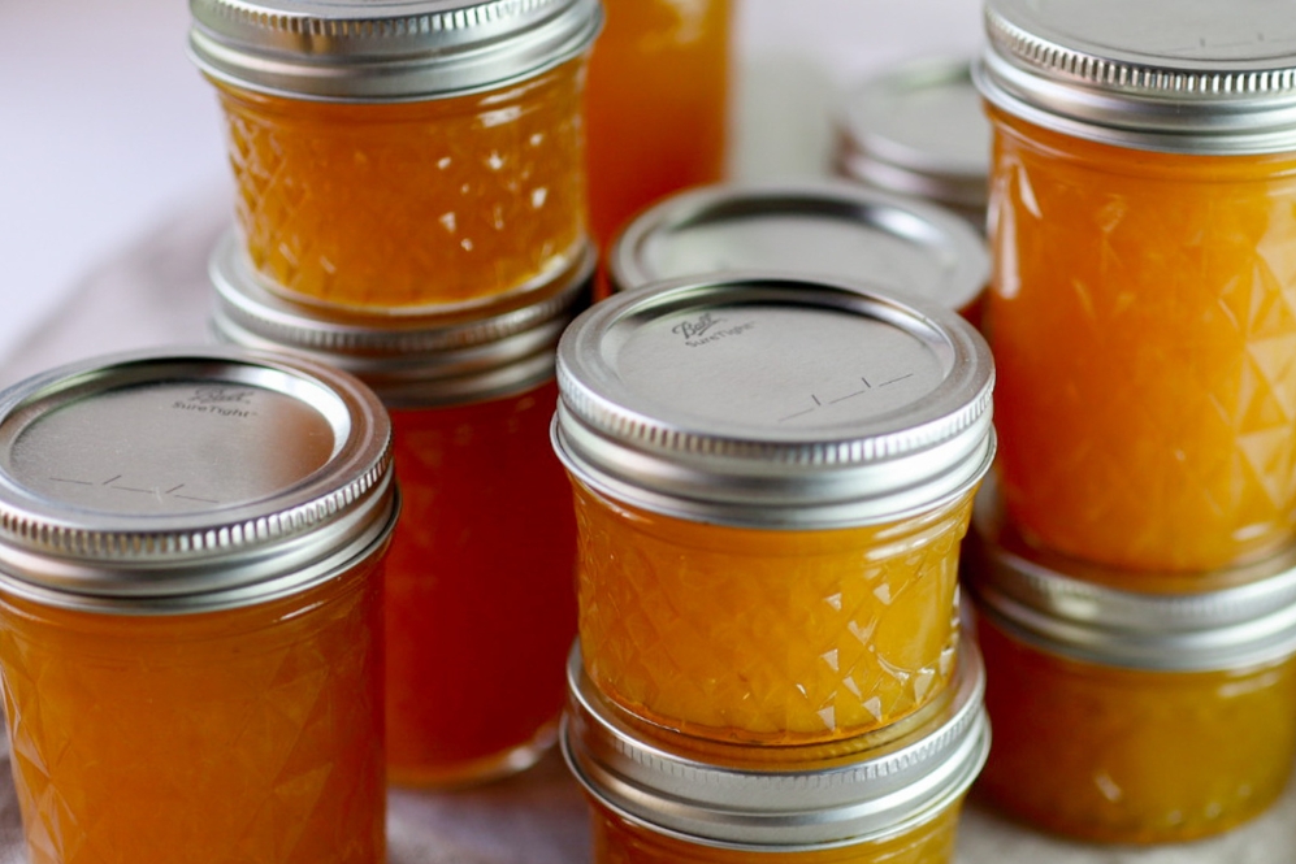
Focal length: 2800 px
which farther the silver metal lid at pixel (774,400) or the small jelly jar at pixel (459,515)	The small jelly jar.
